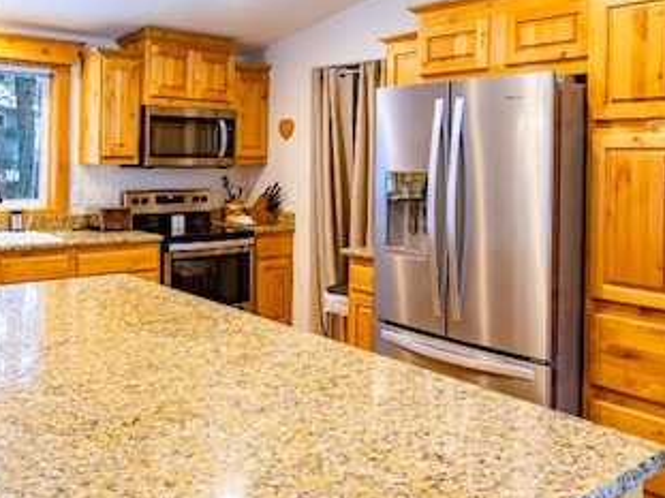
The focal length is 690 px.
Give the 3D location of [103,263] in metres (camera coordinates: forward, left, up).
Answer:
(3.87, 1.33, -0.09)

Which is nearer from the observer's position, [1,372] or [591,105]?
[1,372]

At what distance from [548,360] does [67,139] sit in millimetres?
3136

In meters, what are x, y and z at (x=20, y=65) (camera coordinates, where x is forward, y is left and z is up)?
(4.03, 1.95, 1.15)

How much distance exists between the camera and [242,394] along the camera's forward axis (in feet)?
4.35

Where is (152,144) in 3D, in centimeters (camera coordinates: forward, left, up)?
(432, 117, 68)

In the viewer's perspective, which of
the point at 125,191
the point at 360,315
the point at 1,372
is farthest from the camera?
the point at 125,191

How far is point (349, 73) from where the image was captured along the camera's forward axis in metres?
4.67

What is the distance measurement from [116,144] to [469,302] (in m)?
2.42

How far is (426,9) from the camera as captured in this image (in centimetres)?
343

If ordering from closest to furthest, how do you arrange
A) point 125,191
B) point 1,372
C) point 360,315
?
1. point 1,372
2. point 360,315
3. point 125,191

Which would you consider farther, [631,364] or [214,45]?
[214,45]

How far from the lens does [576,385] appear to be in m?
2.95

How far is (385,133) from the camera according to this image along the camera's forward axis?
3.31 metres

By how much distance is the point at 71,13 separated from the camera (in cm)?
384

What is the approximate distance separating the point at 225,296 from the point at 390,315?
1.55 metres

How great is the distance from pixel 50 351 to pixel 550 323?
196 cm

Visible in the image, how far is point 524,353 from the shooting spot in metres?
2.89

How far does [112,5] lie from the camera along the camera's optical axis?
380cm

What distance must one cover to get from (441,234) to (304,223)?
1996mm

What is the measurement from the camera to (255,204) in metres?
5.16

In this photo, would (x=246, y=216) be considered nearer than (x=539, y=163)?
No

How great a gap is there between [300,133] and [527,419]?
3.83 metres
